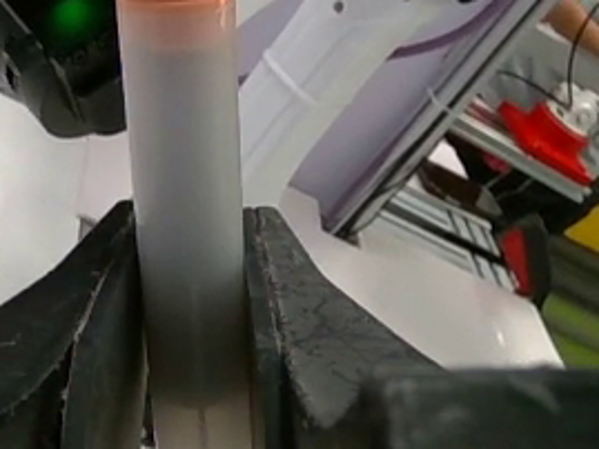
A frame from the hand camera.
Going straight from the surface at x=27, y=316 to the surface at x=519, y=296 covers 1083 mm.
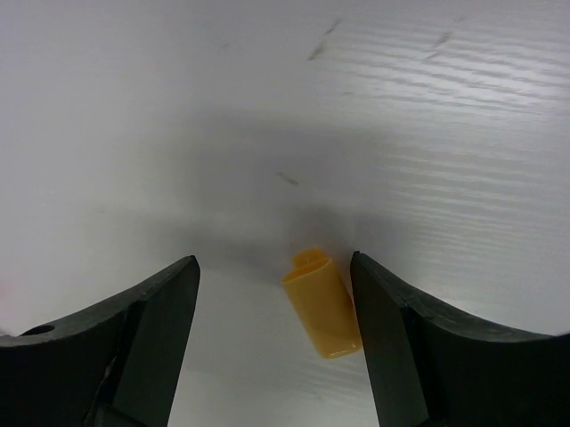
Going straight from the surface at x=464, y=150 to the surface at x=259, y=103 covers 82 mm.
